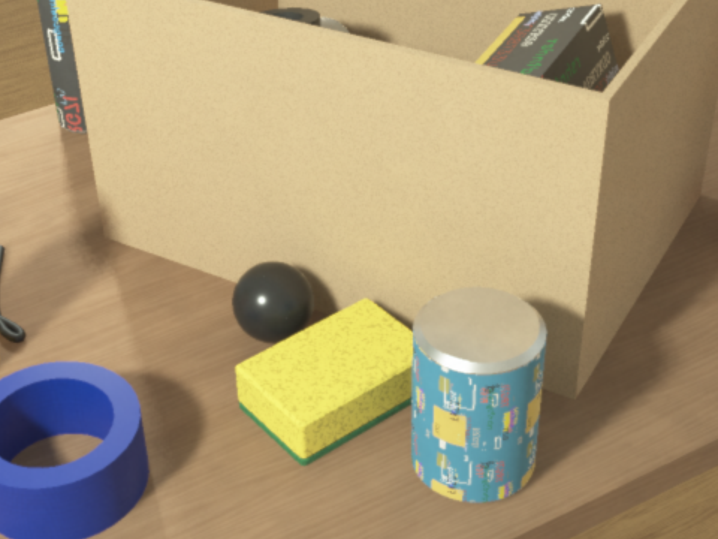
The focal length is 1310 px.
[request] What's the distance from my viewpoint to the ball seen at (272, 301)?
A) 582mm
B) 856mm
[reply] B
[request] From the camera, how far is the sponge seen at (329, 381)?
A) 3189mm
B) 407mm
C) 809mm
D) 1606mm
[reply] C
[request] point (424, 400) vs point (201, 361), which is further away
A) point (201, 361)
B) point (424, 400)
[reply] A
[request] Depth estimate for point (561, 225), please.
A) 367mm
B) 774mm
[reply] B
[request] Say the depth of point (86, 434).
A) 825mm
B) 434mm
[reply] A
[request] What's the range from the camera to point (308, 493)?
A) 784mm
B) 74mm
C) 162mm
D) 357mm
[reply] A
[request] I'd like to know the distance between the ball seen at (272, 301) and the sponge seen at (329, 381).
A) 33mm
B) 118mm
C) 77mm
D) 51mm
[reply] C
